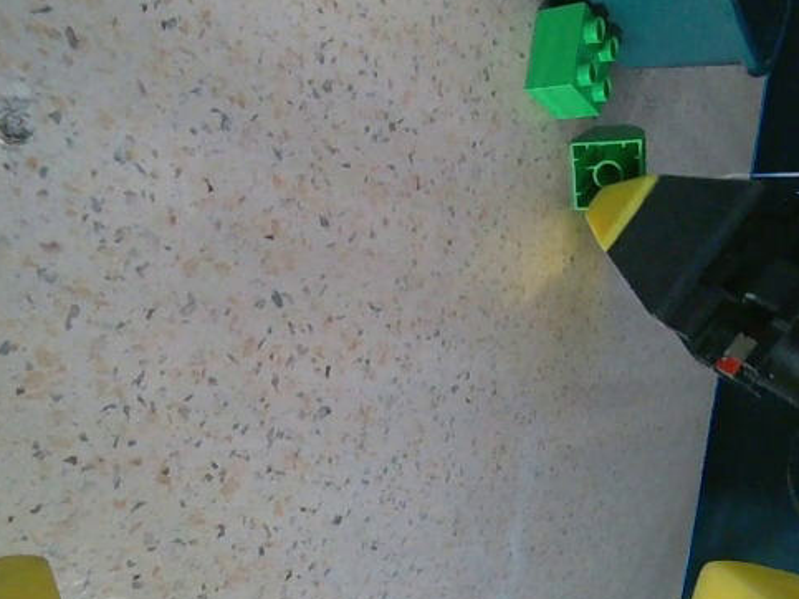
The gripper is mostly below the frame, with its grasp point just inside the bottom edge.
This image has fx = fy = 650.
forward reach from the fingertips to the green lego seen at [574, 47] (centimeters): 19.9
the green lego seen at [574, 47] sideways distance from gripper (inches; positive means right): 2.9
